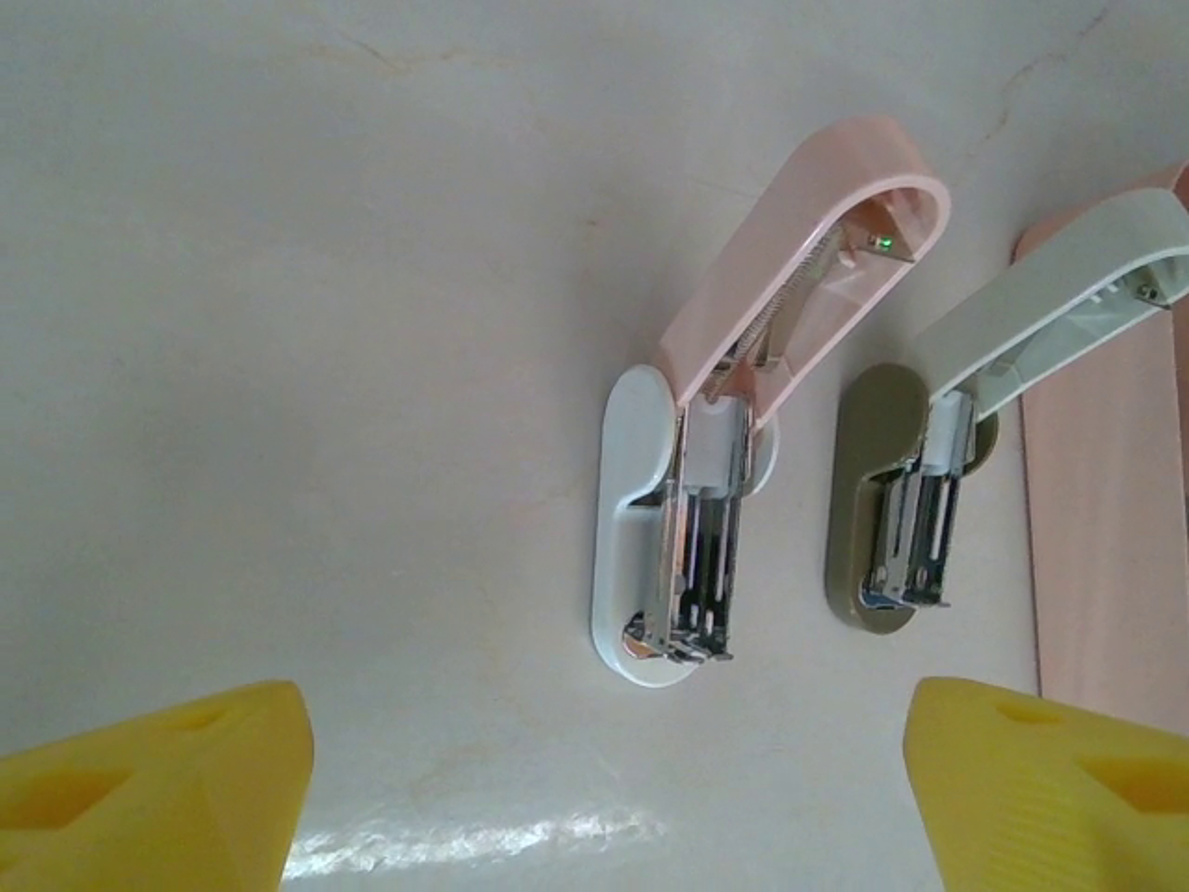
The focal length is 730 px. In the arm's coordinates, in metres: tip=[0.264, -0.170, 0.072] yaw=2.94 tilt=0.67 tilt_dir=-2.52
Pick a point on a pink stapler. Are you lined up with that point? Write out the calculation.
Pink stapler: at (697, 502)
Going straight down, the gripper lands at: (470, 631)
Offset right in the image ≈ 0.039 m
Offset up in the image ≈ 0.024 m
Image right, in the arm's axes = (cos(yaw), sin(yaw)) = (cos(2.94), sin(2.94)) = (-0.980, 0.200)
Image up, in the arm's axes = (-sin(yaw), cos(yaw)) = (-0.200, -0.980)
Move = offset right * image right + offset up * image up = 0.039 * (-0.980, 0.200) + 0.024 * (-0.200, -0.980) = (-0.043, -0.016) m
Target = tip + move = (0.264, -0.170) + (-0.043, -0.016) = (0.221, -0.186) m
Length of the move = sqrt((-0.043)^2 + (-0.016)^2) = 0.046 m
Lined up (within 0.02 m)? 0.046 >= 0.02, so no
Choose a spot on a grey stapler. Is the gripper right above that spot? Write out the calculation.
Grey stapler: at (922, 493)
Going straight down, the gripper lands at: (470, 631)
Offset right in the image ≈ 0.103 m
Offset up in the image ≈ 0.024 m
Image right, in the arm's axes = (cos(yaw), sin(yaw)) = (cos(2.94), sin(2.94)) = (-0.980, 0.200)
Image up, in the arm's axes = (-sin(yaw), cos(yaw)) = (-0.200, -0.980)
Move = offset right * image right + offset up * image up = 0.103 * (-0.980, 0.200) + 0.024 * (-0.200, -0.980) = (-0.106, -0.003) m
Target = tip + move = (0.264, -0.170) + (-0.106, -0.003) = (0.158, -0.173) m
Length of the move = sqrt((-0.106)^2 + (-0.003)^2) = 0.106 m
Lined up (within 0.02 m)? 0.106 >= 0.02, so no
